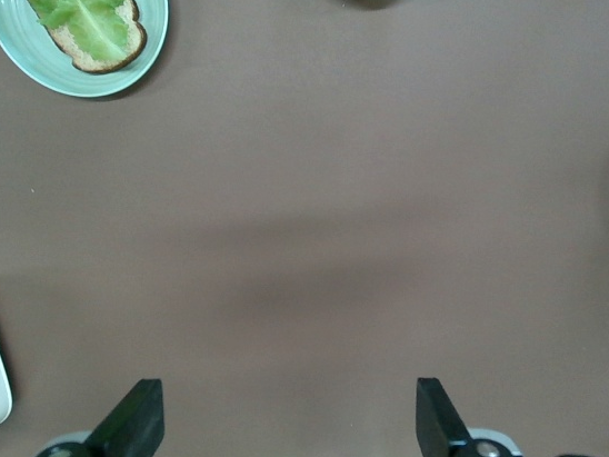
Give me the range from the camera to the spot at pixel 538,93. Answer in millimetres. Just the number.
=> 517
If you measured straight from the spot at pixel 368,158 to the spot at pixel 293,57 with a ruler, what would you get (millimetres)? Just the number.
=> 151
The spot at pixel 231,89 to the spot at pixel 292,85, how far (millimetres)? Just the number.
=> 74
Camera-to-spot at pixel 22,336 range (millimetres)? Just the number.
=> 602
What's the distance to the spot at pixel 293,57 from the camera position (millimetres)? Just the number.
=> 509
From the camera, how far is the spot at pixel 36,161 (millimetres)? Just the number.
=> 542
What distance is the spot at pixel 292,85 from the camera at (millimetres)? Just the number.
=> 516
